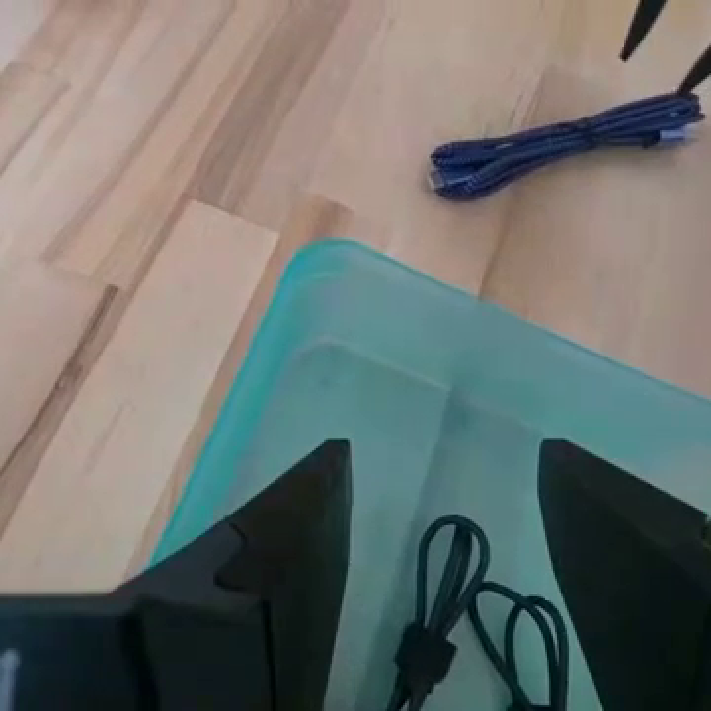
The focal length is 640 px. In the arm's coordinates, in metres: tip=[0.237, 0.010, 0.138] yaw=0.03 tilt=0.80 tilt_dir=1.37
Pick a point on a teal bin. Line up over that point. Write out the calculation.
Teal bin: at (394, 366)
Going straight down, the gripper lands at: (331, 568)
Offset right in the picture ≈ 0.022 m
Offset up in the picture ≈ 0.082 m
Picture right, in the arm's axes = (cos(yaw), sin(yaw)) = (cos(0.03), sin(0.03)) = (1.000, 0.030)
Picture up, in the arm's axes = (-sin(yaw), cos(yaw)) = (-0.030, 1.000)
Move = offset right × picture right + offset up × picture up = 0.022 × (1.000, 0.030) + 0.082 × (-0.030, 1.000) = (0.020, 0.083) m
New position = tip + move = (0.237, 0.010) + (0.020, 0.083) = (0.257, 0.093) m
Distance to move = √(0.020² + 0.083²) = 0.085 m
Lined up before the move (within 0.02 m)? 0.085 ≥ 0.02, so no
